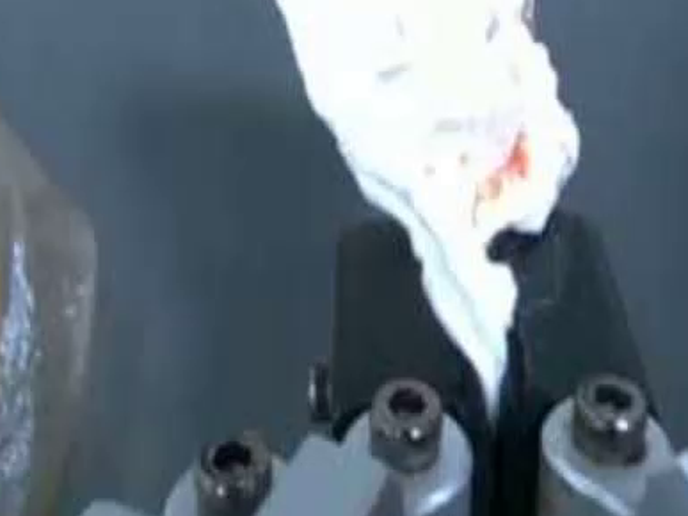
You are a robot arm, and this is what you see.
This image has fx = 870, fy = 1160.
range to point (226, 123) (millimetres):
176
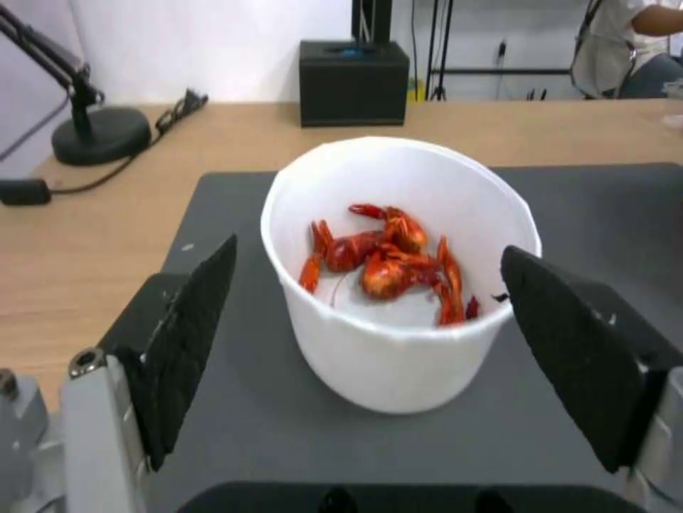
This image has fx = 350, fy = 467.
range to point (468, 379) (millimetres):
286
